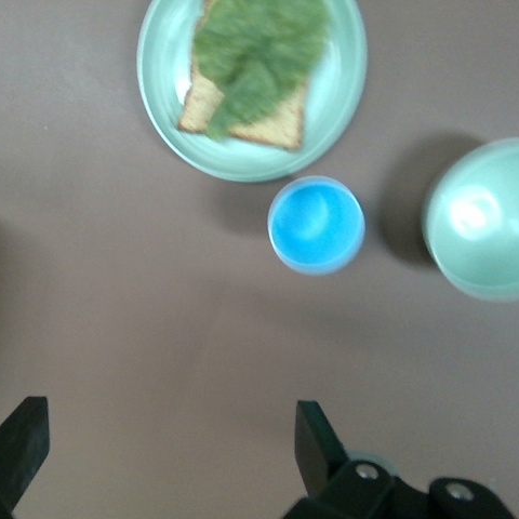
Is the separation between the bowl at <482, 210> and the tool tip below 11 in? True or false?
False
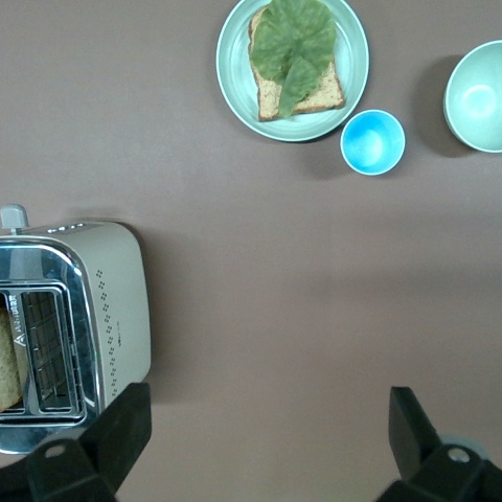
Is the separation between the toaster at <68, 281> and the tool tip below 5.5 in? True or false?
False
